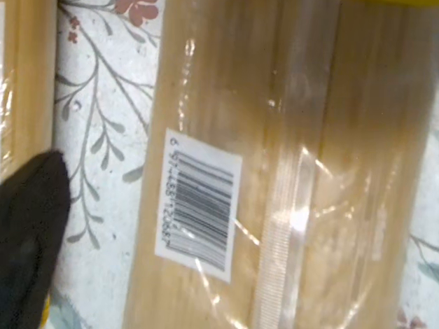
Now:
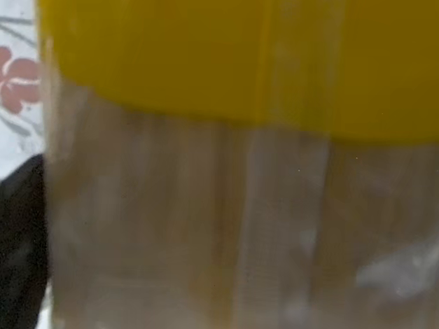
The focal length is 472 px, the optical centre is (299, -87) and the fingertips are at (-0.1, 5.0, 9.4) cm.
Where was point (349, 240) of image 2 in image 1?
[351, 64]
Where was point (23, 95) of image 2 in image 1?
[144, 13]
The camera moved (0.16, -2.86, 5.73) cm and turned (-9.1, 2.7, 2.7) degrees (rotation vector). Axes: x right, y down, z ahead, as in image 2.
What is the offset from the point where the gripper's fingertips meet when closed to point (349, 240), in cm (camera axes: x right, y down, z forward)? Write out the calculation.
Match in image 1: (351, 64)
Lens distortion: small
Without the rotation = (351, 64) rotated by (9.1, -2.7, -2.7) degrees = (332, -18)
Parallax in y = -18 - 240 = -258 px
Pixels from centre = -18 - (-87) = 69 px
Depth = (focal length * move down - pixels from centre * move ahead) / parallax = (472 * (-2.86) - 69 * 5.73) / (-258) = (-1349.92 - 395.37) / (-258) = -1745.29 / (-258) = 6.8 cm
Right of the camera ~ 0.7 cm
Down from the camera ~ 4.4 cm
From the fingertips = (right, down, depth) - fingertips = (0.7, 4.4, 6.8) - (-0.1, 5.0, 9.4) = (0.8, -0.6, -2.6) cm
Is that point where the fingertips would close? maybe
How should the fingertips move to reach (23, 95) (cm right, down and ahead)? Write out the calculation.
Match in image 1: (144, 13)
Lens distortion: small
Without the rotation = (144, 13) rotated by (9.1, -2.7, -2.7) degrees = (126, -55)
Parallax in y = -55 - 95 = -150 px
Pixels from centre = -55 - (-87) = 32 px
Depth = (focal length * move down - pixels from centre * move ahead) / parallax = (472 * (-2.86) - 32 * 5.73) / (-150) = (-1349.92 - 183.36) / (-150) = -1533.28 / (-150) = 10.2 cm
Right of the camera ~ -6.0 cm
Down from the camera ~ 3.7 cm
From the fingertips = (right, down, depth) - fingertips = (-6.0, 3.7, 10.2) - (-0.1, 5.0, 9.4) = (-5.9, -1.3, 0.8) cm
Is that point where the fingertips would close? no
